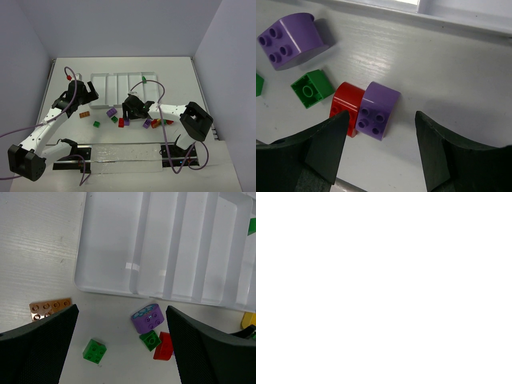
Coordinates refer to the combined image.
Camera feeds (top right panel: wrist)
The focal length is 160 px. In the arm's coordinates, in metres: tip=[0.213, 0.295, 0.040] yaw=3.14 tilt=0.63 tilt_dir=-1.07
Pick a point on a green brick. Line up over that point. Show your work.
Green brick: at (312, 88)
Where the gripper would land: (383, 112)
Offset right in the image ≈ -0.079 m
Offset up in the image ≈ 0.020 m
Image right, in the arm's axes = (cos(yaw), sin(yaw)) = (cos(3.14), sin(3.14)) = (-1.000, 0.002)
Image up, in the arm's axes = (-sin(yaw), cos(yaw)) = (-0.002, -1.000)
Move = offset right × image right + offset up × image up = -0.079 × (-1.000, 0.002) + 0.020 × (-0.002, -1.000) = (0.079, -0.020) m
Goal = tip + move = (0.213, 0.295) + (0.079, -0.020) = (0.292, 0.275) m
Distance to move = √(0.079² + (-0.020)²) = 0.081 m
Lined up already (within 0.02 m)? 0.081 ≥ 0.02, so no
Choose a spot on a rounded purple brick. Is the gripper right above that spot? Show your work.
Rounded purple brick: at (290, 39)
Where the gripper would land: (383, 112)
Offset right in the image ≈ -0.075 m
Offset up in the image ≈ 0.069 m
Image right, in the arm's axes = (cos(yaw), sin(yaw)) = (cos(3.14), sin(3.14)) = (-1.000, 0.002)
Image up, in the arm's axes = (-sin(yaw), cos(yaw)) = (-0.002, -1.000)
Move = offset right × image right + offset up × image up = -0.075 × (-1.000, 0.002) + 0.069 × (-0.002, -1.000) = (0.075, -0.069) m
Goal = tip + move = (0.213, 0.295) + (0.075, -0.069) = (0.288, 0.226) m
Distance to move = √(0.075² + (-0.069)²) = 0.102 m
Lined up (within 0.02 m)? 0.102 ≥ 0.02, so no
